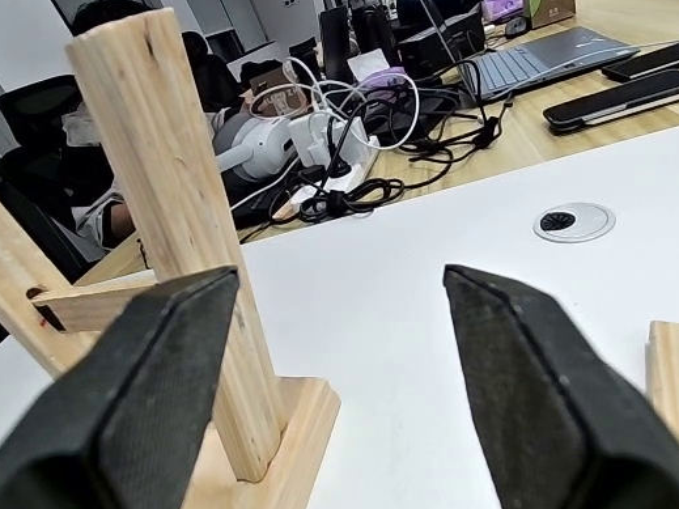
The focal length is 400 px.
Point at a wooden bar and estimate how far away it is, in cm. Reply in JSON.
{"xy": [130, 64], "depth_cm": 12.1}
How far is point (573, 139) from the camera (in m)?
0.473
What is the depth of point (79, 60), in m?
0.118
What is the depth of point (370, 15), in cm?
104.8
